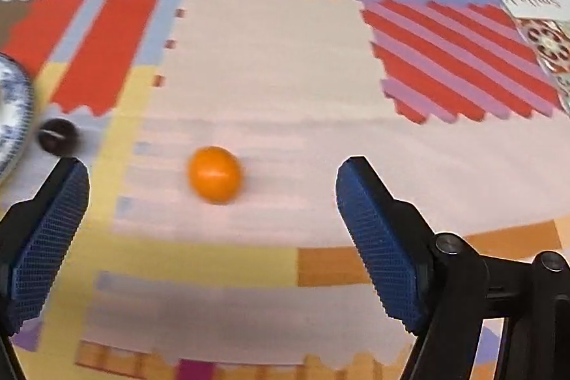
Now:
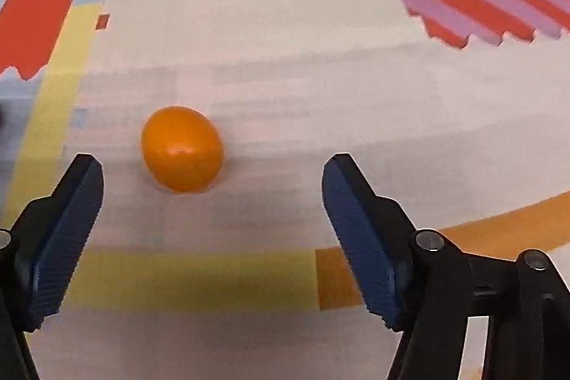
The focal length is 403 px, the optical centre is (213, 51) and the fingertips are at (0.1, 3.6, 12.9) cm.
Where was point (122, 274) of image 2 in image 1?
[166, 255]
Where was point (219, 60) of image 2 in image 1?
[244, 118]
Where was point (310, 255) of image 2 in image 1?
[294, 251]
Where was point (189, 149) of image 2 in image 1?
[220, 175]
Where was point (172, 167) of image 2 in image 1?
[207, 186]
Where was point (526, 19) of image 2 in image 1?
[481, 104]
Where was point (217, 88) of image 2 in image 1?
[242, 138]
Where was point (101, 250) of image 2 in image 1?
[153, 238]
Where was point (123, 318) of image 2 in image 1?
[164, 284]
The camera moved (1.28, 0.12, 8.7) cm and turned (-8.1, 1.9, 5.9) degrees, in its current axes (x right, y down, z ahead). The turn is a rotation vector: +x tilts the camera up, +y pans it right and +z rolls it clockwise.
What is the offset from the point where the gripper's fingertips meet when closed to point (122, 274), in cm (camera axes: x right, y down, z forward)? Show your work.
Same point in image 1: (166, 255)
Lens distortion: noticeable, but triangulation still works here
Without the rotation = (166, 255) rotated by (8.1, -1.9, -5.9) degrees = (173, 193)
Disparity in y = 193 - 274 = -81 px
Pixels from centre = 193 - 51 = 142 px
Depth = (focal length × move down - pixels from centre × move ahead) / disparity = (403 × 0.12 - 142 × 8.7) / (-81) = (48.36 - 1235.4) / (-81) = -1187.04 / (-81) = 14.7 cm
Right of the camera ≈ -3.8 cm
Down from the camera ≈ 9.3 cm
From the fingertips = (right, down, depth) - fingertips = (-3.8, 9.3, 14.7) - (0.1, 3.6, 12.9) = (-3.9, 5.7, 1.8) cm
Between the fingers? no
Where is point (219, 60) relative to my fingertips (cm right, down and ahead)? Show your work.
Same point in image 1: (244, 118)
Lens distortion: too large to triangulate
Estimated depth ≈ 21.2 cm
Right of the camera = (x - centre x) × depth / focal length = (219 - 213) × 21.2 / 403 = 0.3 cm
Down from the camera = (y - centre y) × depth / focal length = (60 - 51) × 21.2 / 403 = 0.5 cm
From the fingertips = (right, down, depth) - fingertips = (0.3, 0.5, 21.2) - (0.1, 3.6, 12.9) = (0.2, -3.1, 8.3) cm
Between the fingers? no
